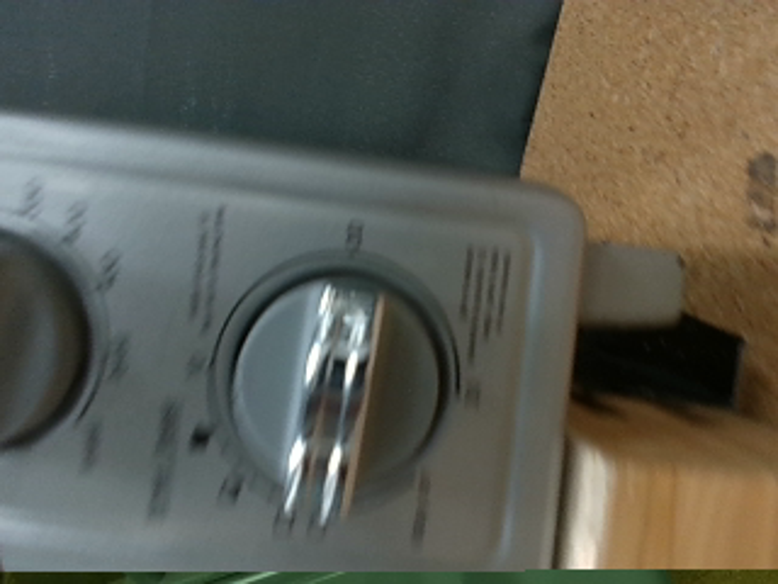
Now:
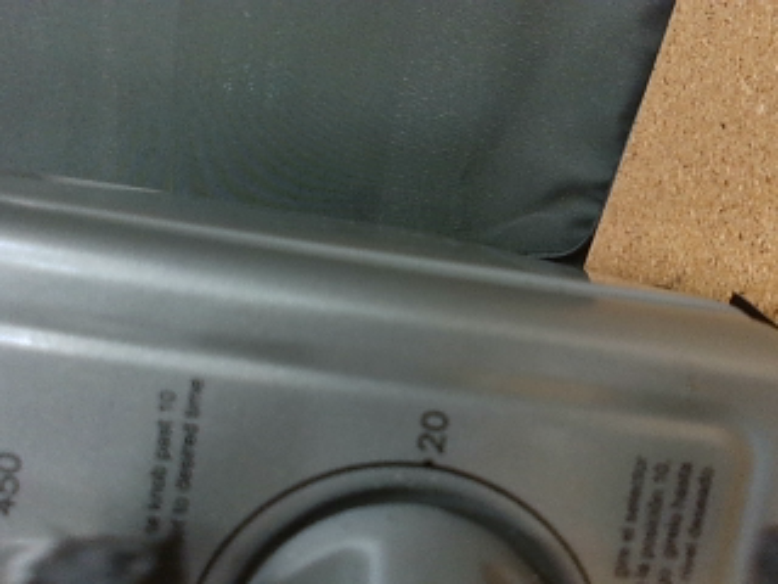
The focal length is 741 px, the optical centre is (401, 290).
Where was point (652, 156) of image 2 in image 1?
[546, 147]
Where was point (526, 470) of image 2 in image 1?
[407, 255]
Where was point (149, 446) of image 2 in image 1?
[194, 246]
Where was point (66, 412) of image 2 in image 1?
[146, 227]
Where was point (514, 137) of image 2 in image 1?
[436, 138]
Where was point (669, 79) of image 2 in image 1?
[555, 84]
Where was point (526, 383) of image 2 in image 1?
[405, 205]
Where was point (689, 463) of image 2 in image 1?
[496, 251]
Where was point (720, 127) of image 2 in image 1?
[590, 116]
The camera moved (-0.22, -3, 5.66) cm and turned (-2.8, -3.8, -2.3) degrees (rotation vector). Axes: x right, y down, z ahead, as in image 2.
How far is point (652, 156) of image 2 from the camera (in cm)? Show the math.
Same point in image 1: (546, 147)
Lens distortion: small
Corrected for the turn = (546, 147) rotated by (2.8, 3.8, 2.3) degrees = (606, 114)
Shift in x = 606 - 652 = -46 px
Pixels from centre = 606 - 401 = 205 px
Depth = (focal length × move right - pixels from centre × move ahead) / shift = (741 × (-0.22) - 205 × 5.66) / (-46) = (-163.02 - 1160.3) / (-46) = -1323.32 / (-46) = 28.8 cm
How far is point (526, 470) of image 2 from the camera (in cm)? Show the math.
Same point in image 1: (407, 255)
Lens distortion: small
Corrected for the turn = (407, 255) rotated by (2.8, 3.8, 2.3) degrees = (458, 220)
Shift in y = 220 - 470 = -250 px
Pixels from centre = 220 - 290 = -70 px
Depth = (focal length × move down - pixels from centre × move ahead) / shift = (741 × (-3) - (-70) × 5.66) / (-250) = (-2223 - (-396.2)) / (-250) = -1826.8 / (-250) = 7.3 cm
